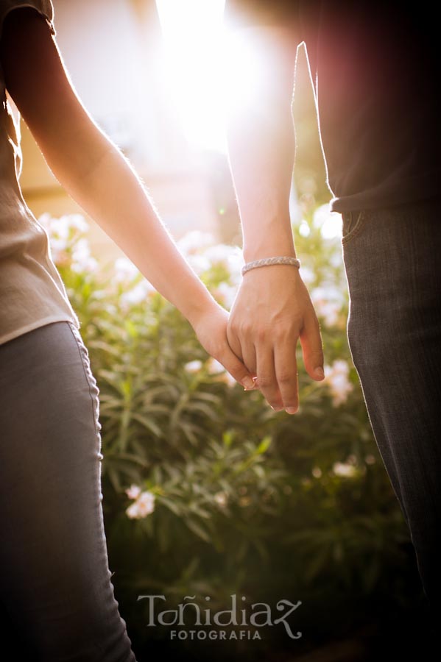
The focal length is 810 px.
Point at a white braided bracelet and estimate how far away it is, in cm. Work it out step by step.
Location: (270, 262)
Edges: (242, 267), (299, 260)
Apparent size = sqrt((299 - 242)^2 + (267 - 260)^2) = 57 px
Real size ≈ 6.7 cm
Distance from the camera = focal length * real size / apparent size = 810 * 6.7 / 57 = 95.2 cm
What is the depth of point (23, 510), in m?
0.806
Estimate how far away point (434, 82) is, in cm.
84.9
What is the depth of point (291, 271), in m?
0.950
